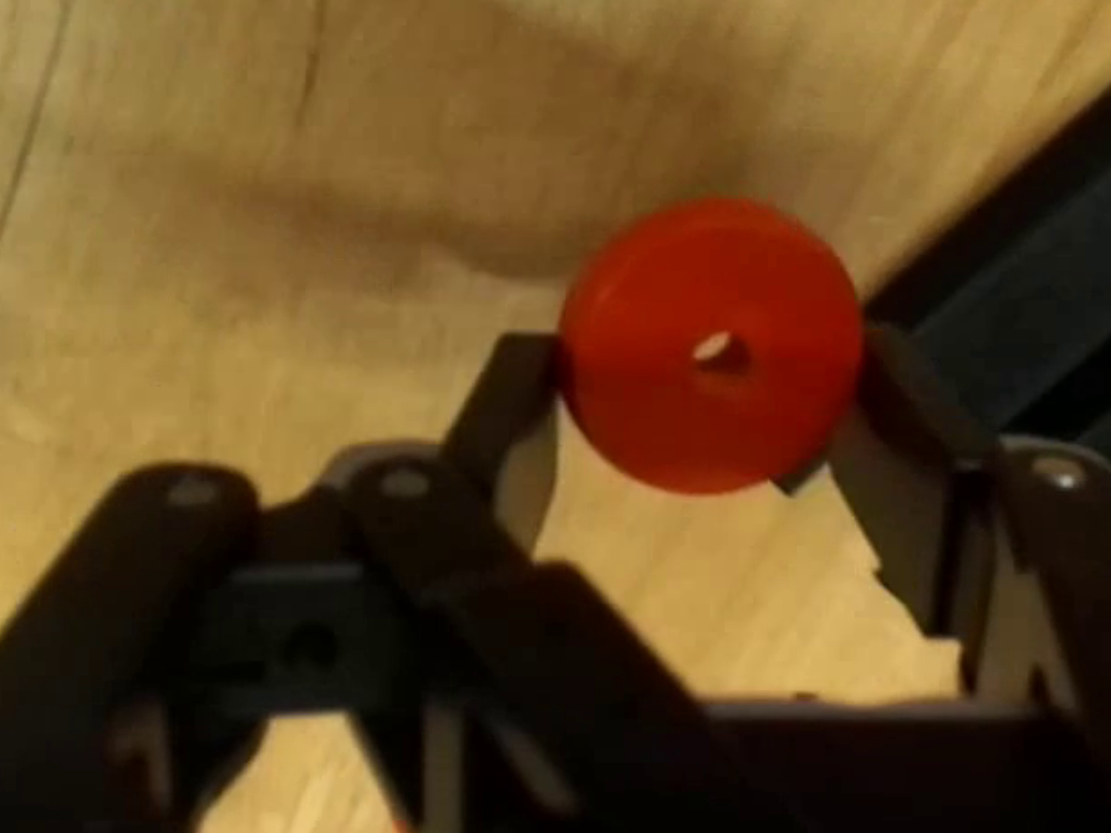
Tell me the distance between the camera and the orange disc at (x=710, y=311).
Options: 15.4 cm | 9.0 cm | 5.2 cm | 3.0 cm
15.4 cm
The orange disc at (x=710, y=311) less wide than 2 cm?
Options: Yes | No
No
